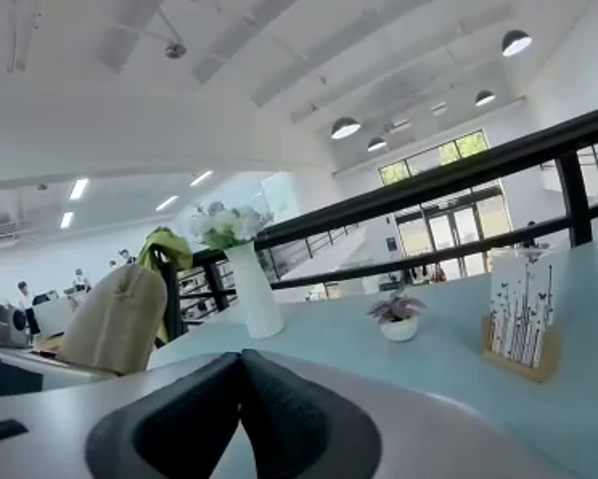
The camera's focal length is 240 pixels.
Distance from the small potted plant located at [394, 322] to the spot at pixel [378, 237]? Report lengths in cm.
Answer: 717 centimeters.
